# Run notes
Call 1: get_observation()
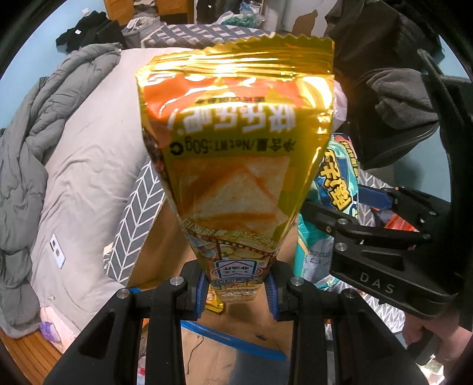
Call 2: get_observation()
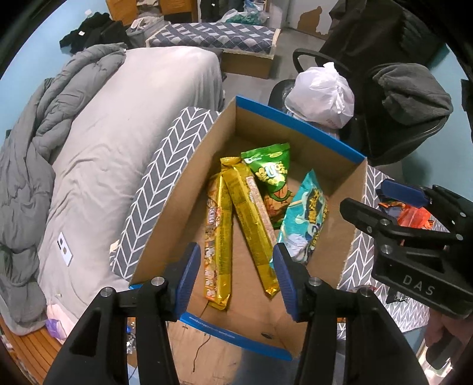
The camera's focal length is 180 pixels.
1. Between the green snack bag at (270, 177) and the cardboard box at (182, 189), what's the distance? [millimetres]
Approx. 121 mm.
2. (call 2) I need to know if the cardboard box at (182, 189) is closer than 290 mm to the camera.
Yep.
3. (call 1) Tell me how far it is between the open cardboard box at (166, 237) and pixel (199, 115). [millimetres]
Approx. 233 mm.
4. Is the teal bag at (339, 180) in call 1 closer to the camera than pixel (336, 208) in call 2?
Yep.
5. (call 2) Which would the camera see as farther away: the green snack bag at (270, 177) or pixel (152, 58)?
Pixel (152, 58).
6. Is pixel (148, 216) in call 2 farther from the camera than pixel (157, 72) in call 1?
Yep.
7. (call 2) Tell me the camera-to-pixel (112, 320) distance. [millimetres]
Approx. 51 mm.
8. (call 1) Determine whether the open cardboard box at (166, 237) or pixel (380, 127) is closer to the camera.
The open cardboard box at (166, 237).
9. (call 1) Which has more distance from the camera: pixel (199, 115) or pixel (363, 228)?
Pixel (363, 228).
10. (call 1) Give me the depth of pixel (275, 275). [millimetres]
Approx. 86 mm.
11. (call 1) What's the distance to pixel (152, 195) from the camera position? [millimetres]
Approx. 300 mm.
